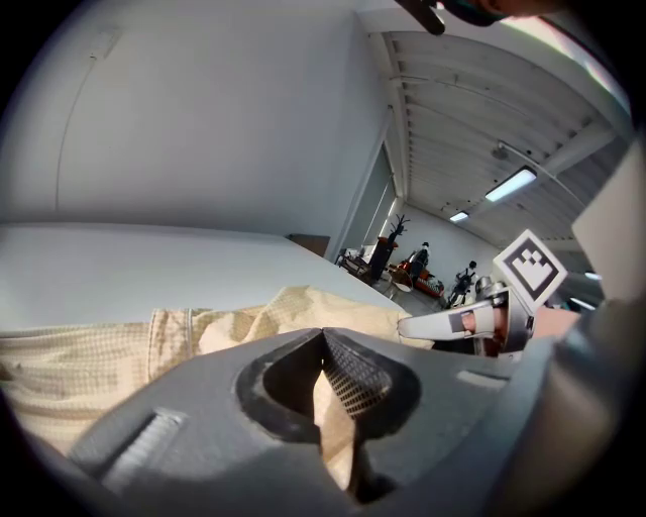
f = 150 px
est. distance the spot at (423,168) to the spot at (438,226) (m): 2.34
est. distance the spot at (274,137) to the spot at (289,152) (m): 0.12
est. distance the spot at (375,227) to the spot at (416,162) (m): 1.76
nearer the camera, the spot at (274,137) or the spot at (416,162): spot at (274,137)
